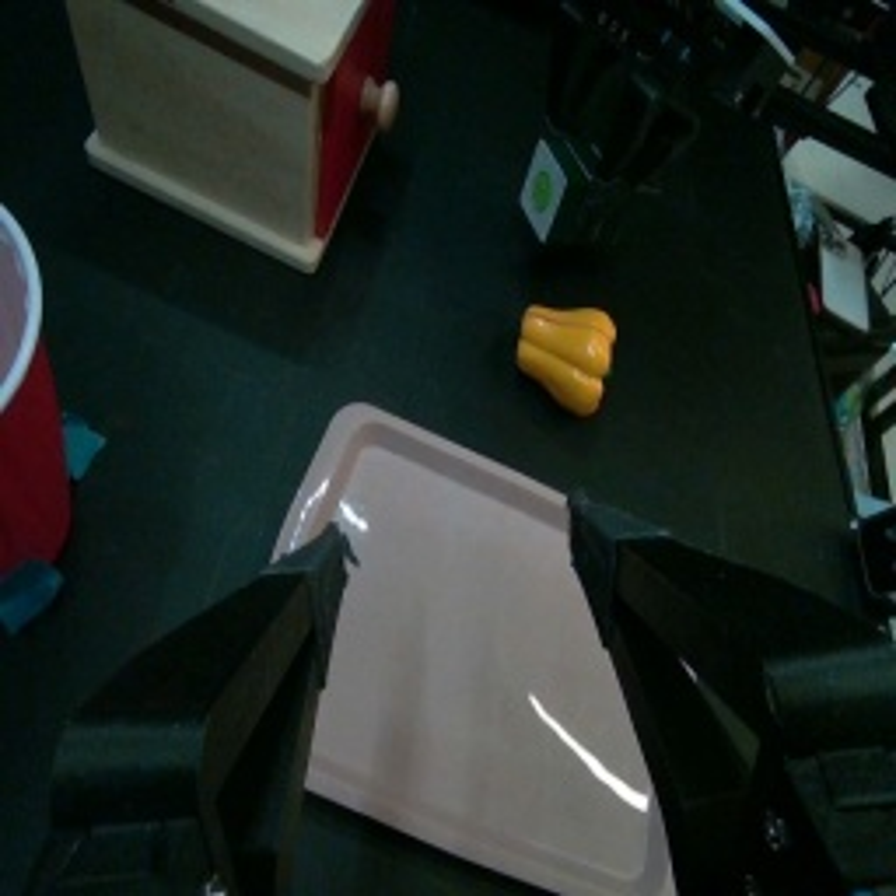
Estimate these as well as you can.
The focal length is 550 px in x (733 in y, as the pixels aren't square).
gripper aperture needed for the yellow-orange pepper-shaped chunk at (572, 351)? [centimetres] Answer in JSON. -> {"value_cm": 5.6}
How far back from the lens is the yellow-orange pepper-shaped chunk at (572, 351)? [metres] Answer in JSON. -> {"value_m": 0.340}
